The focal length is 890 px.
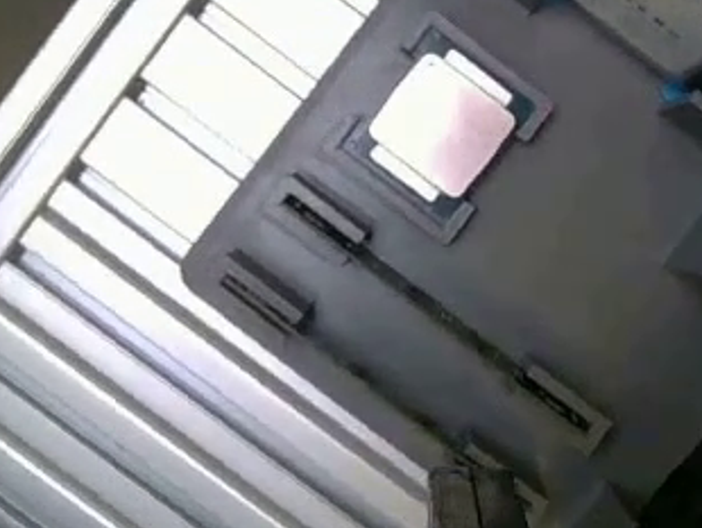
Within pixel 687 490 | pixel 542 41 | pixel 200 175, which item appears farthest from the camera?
pixel 200 175

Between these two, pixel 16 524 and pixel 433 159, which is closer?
pixel 433 159

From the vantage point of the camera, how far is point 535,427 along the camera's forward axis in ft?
1.102

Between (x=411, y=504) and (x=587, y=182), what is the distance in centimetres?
14.1

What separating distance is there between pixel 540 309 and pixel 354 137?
9.5 cm

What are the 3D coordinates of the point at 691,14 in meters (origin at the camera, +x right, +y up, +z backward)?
(0.102, 0.074, -0.257)

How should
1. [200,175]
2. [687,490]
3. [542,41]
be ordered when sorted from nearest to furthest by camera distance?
1. [687,490]
2. [542,41]
3. [200,175]

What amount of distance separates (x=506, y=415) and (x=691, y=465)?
0.069 metres

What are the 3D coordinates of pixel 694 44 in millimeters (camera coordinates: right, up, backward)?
(110, 70, -275)

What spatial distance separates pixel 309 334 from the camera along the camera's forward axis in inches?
13.23

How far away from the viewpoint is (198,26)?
1.124ft

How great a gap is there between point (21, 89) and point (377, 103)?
138 millimetres

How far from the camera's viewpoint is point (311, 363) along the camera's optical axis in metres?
0.342

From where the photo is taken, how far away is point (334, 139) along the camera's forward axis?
0.323 m

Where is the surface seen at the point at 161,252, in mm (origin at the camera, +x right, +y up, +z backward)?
(-73, 5, -350)

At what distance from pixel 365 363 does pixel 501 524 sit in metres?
0.213

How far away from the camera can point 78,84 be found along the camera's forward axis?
1.151 ft

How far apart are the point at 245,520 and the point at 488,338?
0.387 feet

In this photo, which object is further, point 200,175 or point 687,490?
point 200,175

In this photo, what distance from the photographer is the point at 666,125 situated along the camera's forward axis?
0.325 m

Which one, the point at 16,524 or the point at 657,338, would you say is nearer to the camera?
the point at 657,338

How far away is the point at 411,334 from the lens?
33.7 cm

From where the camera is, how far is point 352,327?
0.339 m
